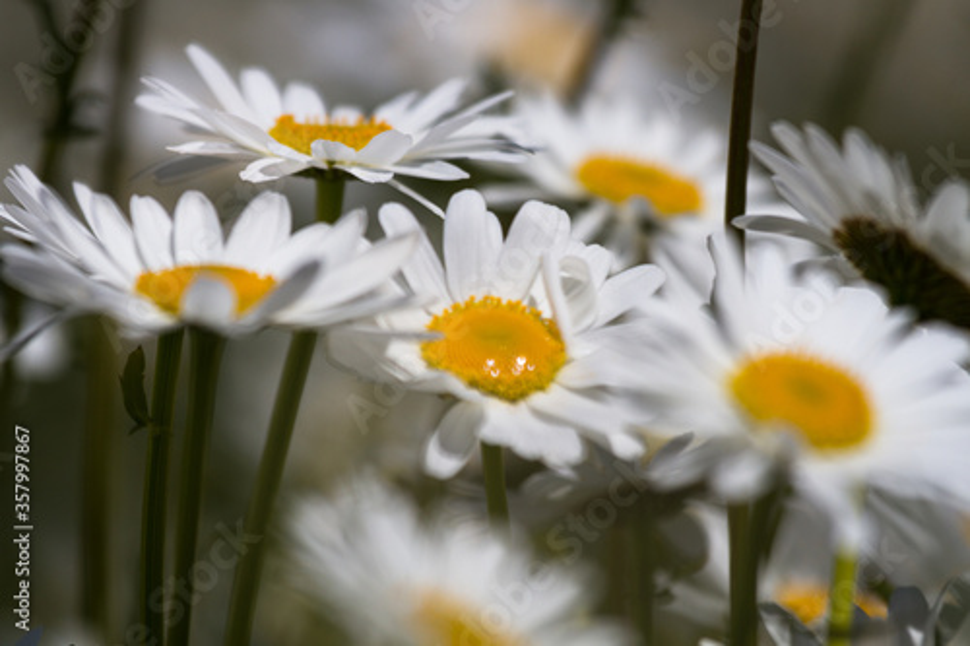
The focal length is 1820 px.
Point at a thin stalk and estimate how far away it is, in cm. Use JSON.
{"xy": [96, 478], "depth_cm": 29.8}
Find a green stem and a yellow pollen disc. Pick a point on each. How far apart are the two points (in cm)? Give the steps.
Green stem: at (276, 449), depth ≈ 21.9 cm
Yellow pollen disc: at (497, 346), depth ≈ 22.2 cm
Difference in the image plane ≈ 2.9 cm
Depth difference = 22.2 − 21.9 = 0.3 cm
Straight-line distance = √(difference in the image plane² + depth difference²) = √(2.9² + 0.3²) = 2.9 cm
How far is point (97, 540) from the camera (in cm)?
29.1
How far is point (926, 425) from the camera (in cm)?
19.9
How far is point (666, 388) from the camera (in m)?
0.187
